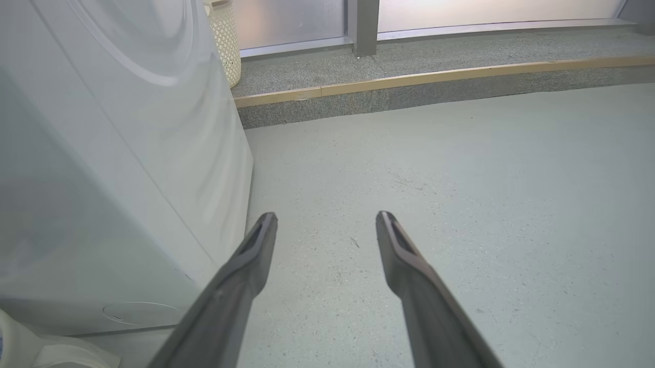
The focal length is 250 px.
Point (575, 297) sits 424 millimetres from the camera.
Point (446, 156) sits 715 millimetres from the camera.
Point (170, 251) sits 268 millimetres from the camera.
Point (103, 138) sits 196 millimetres from the camera.
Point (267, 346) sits 402 millimetres from the camera.
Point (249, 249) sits 85 millimetres from the camera.
